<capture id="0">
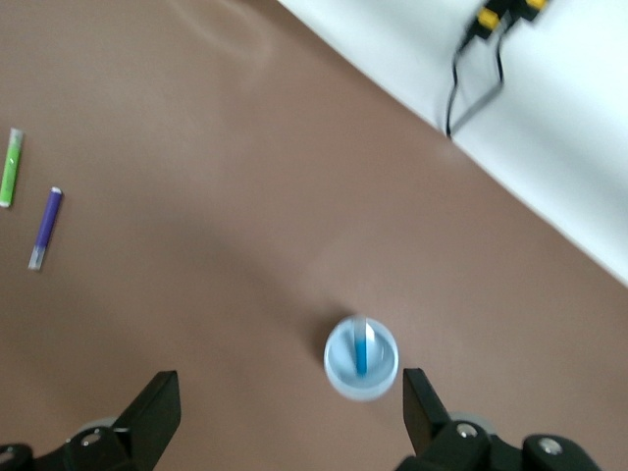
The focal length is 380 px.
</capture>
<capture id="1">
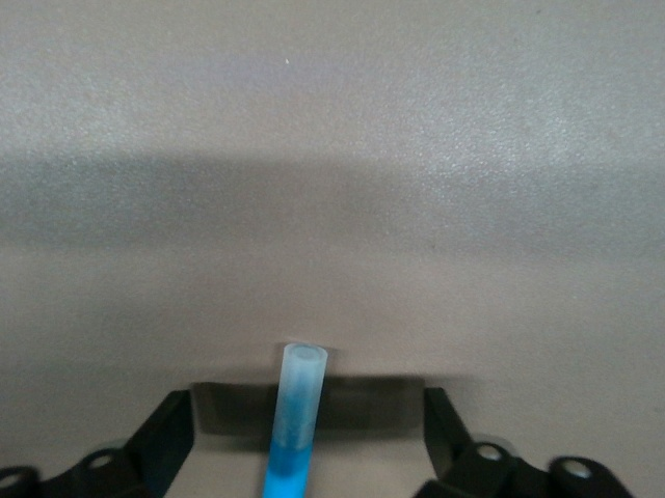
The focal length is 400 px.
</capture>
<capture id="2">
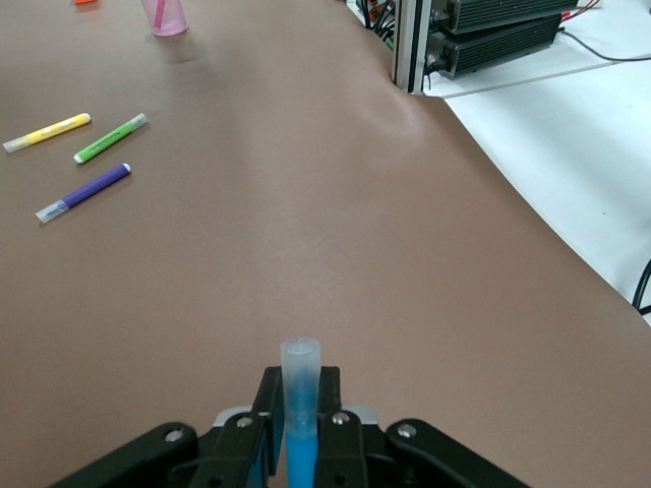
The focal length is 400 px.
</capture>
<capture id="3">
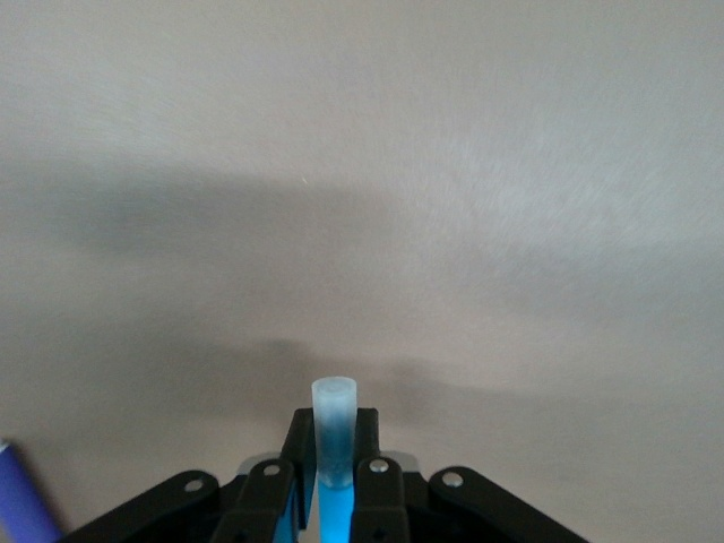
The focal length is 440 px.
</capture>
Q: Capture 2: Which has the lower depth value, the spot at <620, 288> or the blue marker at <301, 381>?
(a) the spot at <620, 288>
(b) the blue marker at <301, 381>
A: (b)
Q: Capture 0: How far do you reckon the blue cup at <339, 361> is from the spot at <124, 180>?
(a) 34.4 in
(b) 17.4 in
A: (b)
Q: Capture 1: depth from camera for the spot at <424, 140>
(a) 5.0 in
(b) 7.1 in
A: (a)
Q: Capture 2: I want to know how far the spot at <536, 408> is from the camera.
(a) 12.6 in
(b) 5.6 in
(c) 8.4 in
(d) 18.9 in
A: (a)
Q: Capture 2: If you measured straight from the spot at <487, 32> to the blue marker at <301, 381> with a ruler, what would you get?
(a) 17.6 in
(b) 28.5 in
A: (b)
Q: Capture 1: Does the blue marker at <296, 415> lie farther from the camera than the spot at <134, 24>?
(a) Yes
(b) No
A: (a)
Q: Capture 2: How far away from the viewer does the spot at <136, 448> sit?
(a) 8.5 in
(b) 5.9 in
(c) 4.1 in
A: (c)
